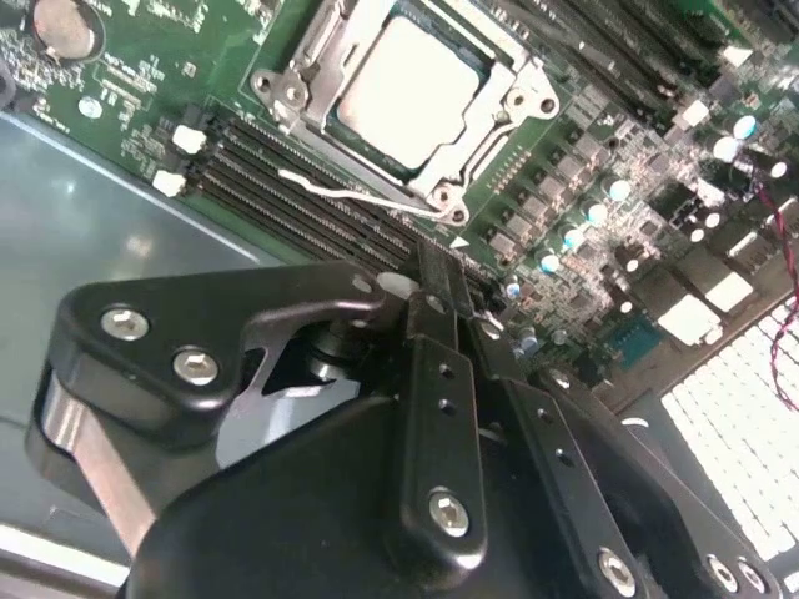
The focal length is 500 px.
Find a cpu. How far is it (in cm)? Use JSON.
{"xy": [406, 87], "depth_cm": 18.3}
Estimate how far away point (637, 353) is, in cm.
24.3
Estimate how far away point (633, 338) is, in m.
0.244
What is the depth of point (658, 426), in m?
0.216
